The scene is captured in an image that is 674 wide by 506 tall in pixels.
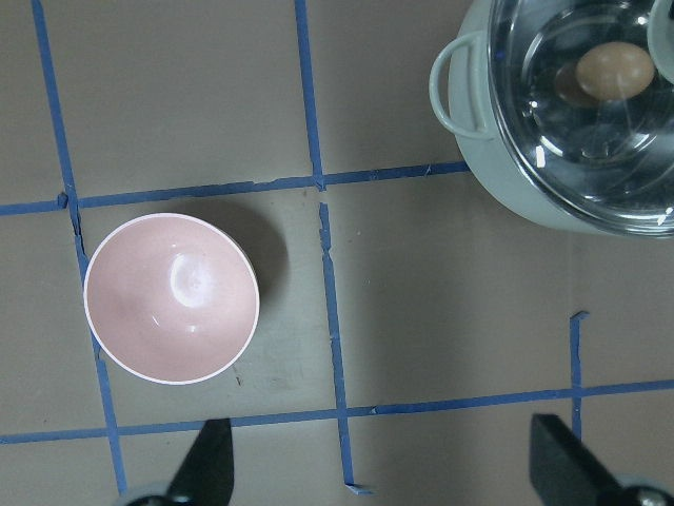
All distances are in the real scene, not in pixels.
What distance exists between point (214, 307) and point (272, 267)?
6.9cm

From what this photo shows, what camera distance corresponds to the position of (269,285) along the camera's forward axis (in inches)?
18.92

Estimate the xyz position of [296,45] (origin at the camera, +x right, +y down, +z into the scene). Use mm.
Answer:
(-41, -189, 445)

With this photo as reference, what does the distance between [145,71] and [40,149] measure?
0.415 feet

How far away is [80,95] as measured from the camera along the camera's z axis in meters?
0.453

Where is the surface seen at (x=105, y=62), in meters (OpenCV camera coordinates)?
(-0.217, -0.175, 0.448)

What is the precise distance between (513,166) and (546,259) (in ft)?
0.573

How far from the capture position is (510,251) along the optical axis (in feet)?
1.550

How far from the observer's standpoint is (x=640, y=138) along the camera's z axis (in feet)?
1.263

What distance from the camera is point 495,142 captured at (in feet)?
1.113

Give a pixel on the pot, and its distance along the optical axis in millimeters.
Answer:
[496,179], 373 millimeters

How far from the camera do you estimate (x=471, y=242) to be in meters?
0.472

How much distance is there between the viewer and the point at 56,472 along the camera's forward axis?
0.514 meters

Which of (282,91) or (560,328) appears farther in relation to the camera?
(560,328)

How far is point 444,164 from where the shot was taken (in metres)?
0.460

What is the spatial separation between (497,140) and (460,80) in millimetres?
57
